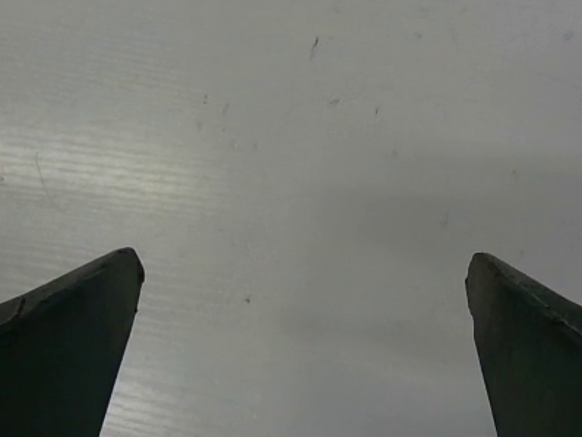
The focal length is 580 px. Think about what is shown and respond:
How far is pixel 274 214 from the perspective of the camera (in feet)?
0.867

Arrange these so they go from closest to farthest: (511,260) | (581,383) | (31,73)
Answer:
(581,383), (511,260), (31,73)

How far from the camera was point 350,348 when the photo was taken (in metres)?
0.257

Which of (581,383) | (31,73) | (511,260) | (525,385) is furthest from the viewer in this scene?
(31,73)

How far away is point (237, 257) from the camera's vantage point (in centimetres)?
26.3

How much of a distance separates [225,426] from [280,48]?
174mm

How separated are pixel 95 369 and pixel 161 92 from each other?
6.81 inches

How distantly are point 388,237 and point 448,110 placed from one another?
66 millimetres

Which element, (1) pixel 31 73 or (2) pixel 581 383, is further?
(1) pixel 31 73

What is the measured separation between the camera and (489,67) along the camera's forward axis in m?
0.264

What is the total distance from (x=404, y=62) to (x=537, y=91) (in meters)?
0.064

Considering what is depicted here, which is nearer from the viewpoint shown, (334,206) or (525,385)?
(525,385)

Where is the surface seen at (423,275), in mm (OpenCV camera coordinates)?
(60, 26, 258)

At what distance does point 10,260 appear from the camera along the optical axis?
0.885ft

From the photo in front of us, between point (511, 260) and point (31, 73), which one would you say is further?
point (31, 73)

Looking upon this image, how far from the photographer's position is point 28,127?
0.902 feet

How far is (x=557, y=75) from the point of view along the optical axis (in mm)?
262

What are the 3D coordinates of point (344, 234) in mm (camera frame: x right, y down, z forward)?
(24, 7, 261)

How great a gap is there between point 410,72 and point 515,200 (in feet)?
0.254

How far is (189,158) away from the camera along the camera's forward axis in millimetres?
269

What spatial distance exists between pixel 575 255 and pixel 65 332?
22.3 centimetres

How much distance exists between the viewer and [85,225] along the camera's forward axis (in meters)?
0.269

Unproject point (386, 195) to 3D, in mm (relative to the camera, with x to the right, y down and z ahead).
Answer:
(44, -11, 262)
